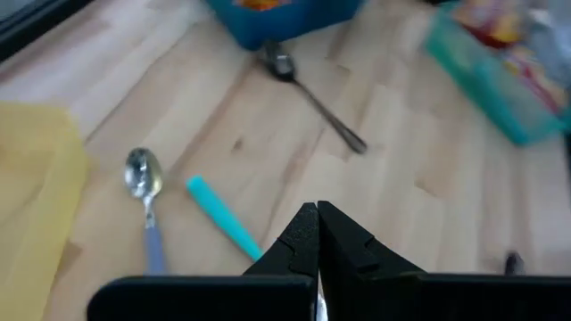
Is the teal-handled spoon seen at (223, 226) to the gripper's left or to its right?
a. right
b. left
b. left

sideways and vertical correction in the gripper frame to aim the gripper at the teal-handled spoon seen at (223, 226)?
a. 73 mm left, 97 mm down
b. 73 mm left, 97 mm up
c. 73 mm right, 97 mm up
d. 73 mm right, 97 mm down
a. 73 mm left, 97 mm down

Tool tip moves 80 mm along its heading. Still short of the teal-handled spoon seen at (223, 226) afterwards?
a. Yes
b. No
a. Yes

